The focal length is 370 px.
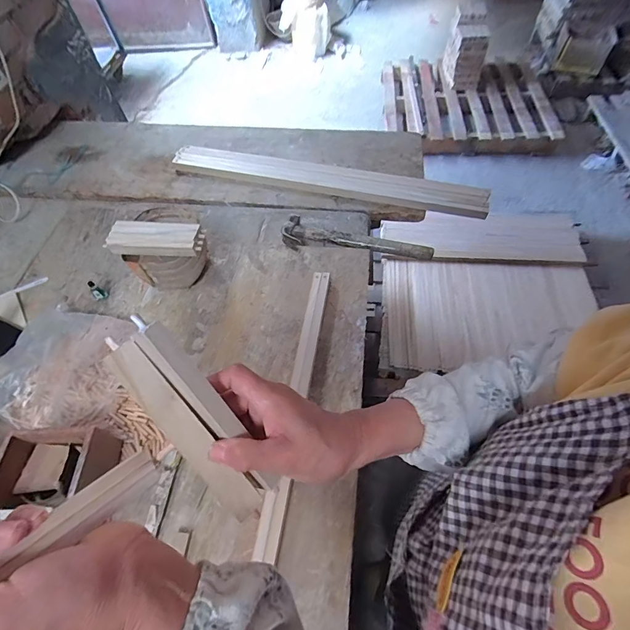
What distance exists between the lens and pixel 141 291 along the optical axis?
81.6cm

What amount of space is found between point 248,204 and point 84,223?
16.28 inches

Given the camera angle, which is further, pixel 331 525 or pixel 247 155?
pixel 247 155

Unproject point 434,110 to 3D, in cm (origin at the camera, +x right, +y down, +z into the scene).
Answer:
(73.3, -125.9, 224.9)

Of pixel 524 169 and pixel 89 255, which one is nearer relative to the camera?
pixel 89 255

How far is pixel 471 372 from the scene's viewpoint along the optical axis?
36.3 cm

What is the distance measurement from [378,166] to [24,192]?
96.0cm

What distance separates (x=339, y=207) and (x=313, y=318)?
14.26 inches

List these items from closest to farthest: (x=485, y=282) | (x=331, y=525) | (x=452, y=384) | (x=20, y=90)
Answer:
1. (x=452, y=384)
2. (x=331, y=525)
3. (x=20, y=90)
4. (x=485, y=282)

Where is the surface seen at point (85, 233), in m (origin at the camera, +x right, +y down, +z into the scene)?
(-0.572, -0.204, 0.912)

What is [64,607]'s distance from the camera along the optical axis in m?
0.194

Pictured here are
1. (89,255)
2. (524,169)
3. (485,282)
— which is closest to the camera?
(89,255)

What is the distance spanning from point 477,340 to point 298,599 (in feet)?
3.787

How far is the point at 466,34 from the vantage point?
2.198 m

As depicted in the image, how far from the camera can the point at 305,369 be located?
675 mm

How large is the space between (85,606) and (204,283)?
0.651 meters

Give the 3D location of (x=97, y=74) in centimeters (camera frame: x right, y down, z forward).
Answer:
(-74.8, -82.8, 126.0)

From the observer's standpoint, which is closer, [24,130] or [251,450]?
[251,450]

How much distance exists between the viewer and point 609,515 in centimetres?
18.3

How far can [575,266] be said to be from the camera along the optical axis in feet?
4.956

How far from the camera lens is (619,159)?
208.7cm

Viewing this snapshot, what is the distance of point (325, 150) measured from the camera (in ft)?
3.405

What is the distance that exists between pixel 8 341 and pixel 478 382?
34.67 inches
